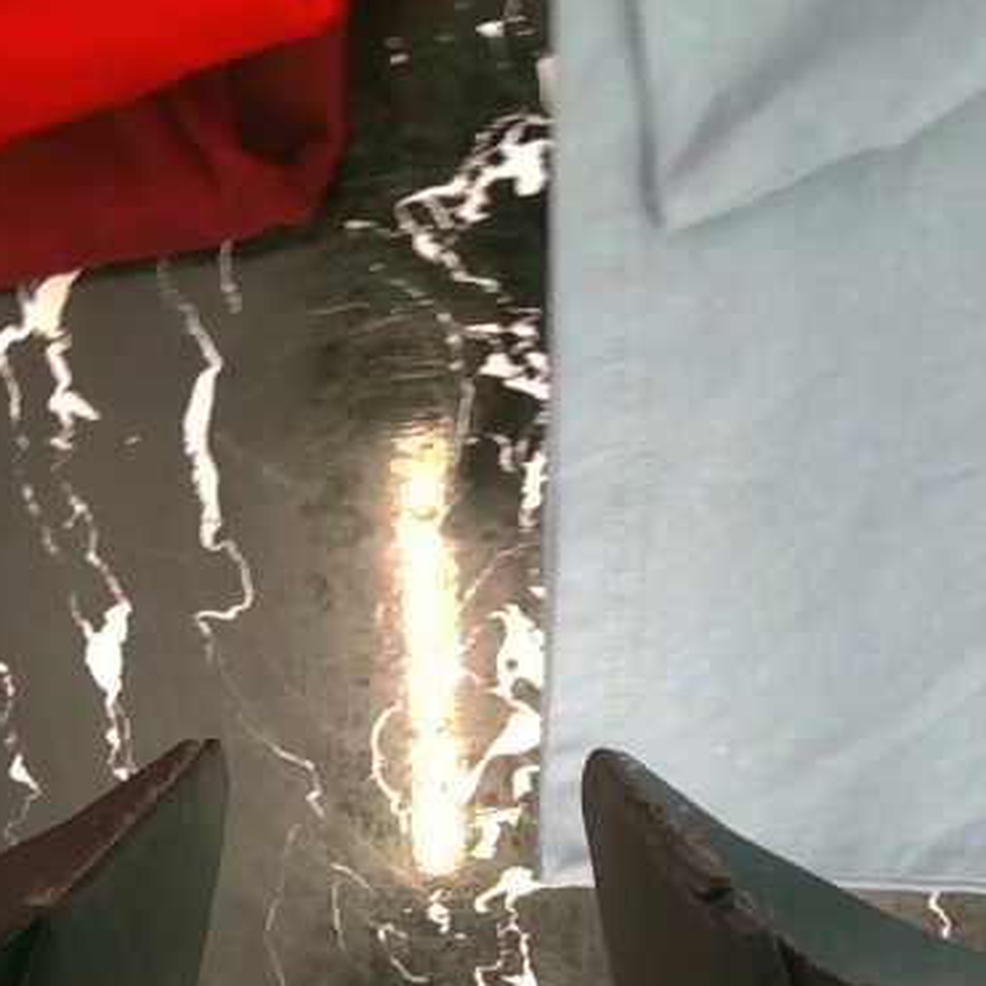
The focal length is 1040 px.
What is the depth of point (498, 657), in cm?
28.3
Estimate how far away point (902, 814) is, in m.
0.28
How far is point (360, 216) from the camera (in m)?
0.25
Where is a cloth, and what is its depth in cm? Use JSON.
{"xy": [904, 538], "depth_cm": 25.6}
